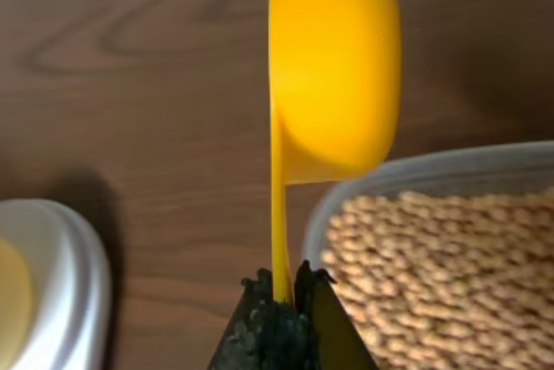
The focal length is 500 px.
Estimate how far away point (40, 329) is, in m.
0.293
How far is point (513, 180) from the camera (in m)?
0.212
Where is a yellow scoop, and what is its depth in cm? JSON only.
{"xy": [333, 45], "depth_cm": 10.1}
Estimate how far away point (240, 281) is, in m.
0.302
